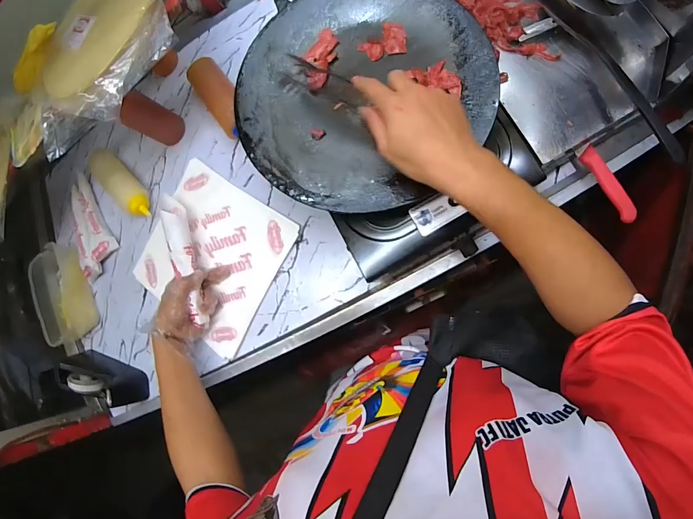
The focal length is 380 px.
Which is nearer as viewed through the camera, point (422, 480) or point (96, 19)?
point (422, 480)

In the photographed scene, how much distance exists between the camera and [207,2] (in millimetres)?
605

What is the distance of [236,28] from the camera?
63.8cm

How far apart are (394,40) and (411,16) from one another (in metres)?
0.045

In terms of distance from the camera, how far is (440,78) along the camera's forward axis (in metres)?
0.413

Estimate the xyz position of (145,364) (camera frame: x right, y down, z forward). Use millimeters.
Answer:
(-392, 207, 651)

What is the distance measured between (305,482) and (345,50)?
487mm

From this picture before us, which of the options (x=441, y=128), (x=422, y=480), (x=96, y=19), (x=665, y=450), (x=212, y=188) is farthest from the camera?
(x=212, y=188)

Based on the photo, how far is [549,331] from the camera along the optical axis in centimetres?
44.5

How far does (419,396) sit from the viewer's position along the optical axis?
35.2 centimetres

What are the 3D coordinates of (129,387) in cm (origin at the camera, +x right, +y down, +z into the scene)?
(-39.7, 23.6, 58.8)

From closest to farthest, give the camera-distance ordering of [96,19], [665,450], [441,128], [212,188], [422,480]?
[665,450]
[422,480]
[441,128]
[96,19]
[212,188]

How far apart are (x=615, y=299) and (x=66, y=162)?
42.48 inches

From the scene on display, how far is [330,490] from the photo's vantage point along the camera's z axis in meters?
0.259

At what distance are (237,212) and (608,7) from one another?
657mm

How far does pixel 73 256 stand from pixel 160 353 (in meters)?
0.391

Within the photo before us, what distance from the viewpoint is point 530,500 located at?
0.572 feet

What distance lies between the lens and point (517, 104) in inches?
18.81

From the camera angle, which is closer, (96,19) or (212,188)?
(96,19)

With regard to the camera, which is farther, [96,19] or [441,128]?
[96,19]

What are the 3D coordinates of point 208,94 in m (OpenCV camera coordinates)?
(-0.249, -0.284, 0.601)

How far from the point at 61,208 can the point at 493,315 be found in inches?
36.57

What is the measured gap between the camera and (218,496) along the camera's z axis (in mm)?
382
